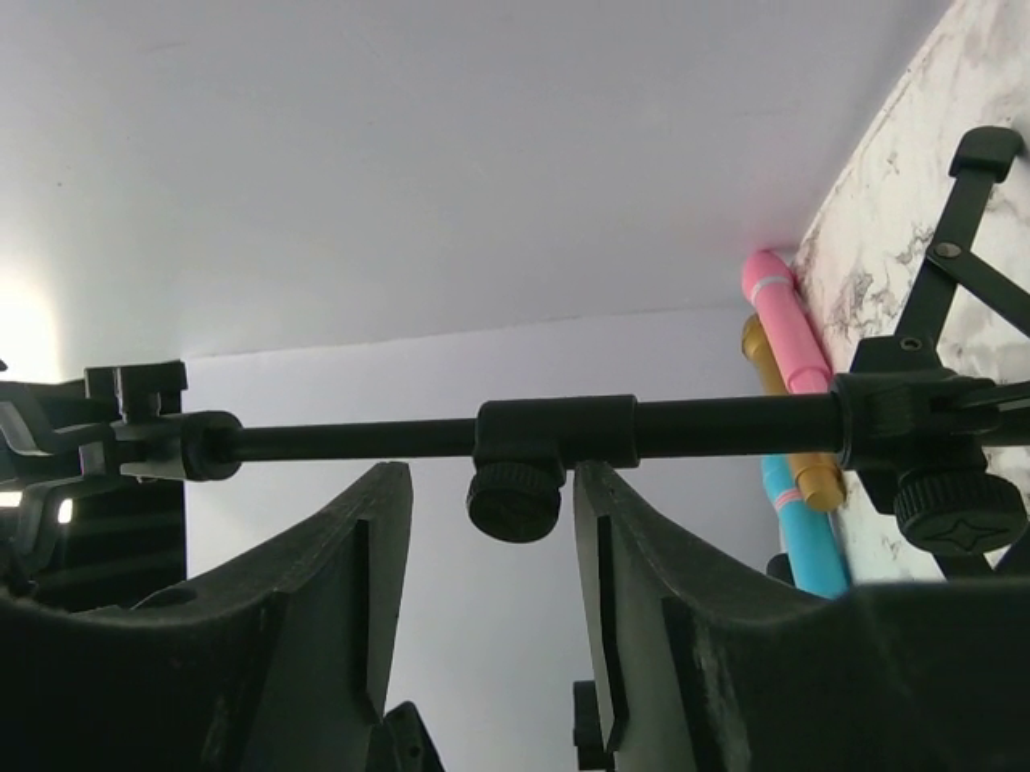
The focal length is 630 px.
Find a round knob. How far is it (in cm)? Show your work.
Location: (512, 502)
Opposite edges: (467, 503), (559, 503)
Size in pixels = 559 - 467 = 92 px
Real size ≈ 2.1 cm
Distance = focal length * real size / size in pixels = 630 * 2.1 / 92 = 14.4 cm
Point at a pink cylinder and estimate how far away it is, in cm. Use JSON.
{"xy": [766, 282], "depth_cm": 56.1}
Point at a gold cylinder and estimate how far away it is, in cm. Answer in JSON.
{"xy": [816, 473], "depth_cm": 44.0}
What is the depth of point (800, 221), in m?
0.511
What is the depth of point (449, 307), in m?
0.788
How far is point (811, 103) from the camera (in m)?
0.332
